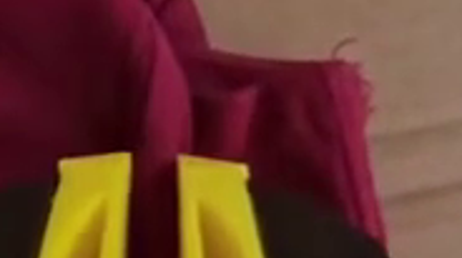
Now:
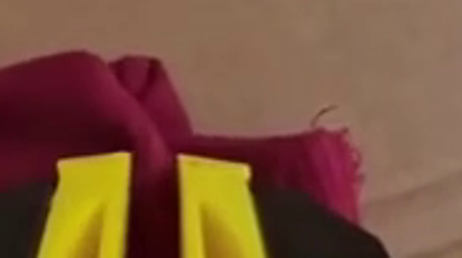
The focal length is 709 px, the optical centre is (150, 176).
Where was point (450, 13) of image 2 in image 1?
out of view
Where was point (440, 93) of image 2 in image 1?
[456, 40]
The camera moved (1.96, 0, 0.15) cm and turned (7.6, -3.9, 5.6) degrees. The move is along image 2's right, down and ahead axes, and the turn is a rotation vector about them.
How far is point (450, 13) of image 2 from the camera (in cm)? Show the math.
Match in image 1: out of view, so can't triangulate
Depth by eye ≈ 22.1 cm
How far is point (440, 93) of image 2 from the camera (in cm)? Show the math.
Match in image 1: (456, 40)
Lens distortion: too large to triangulate
Depth by eye ≈ 21.5 cm
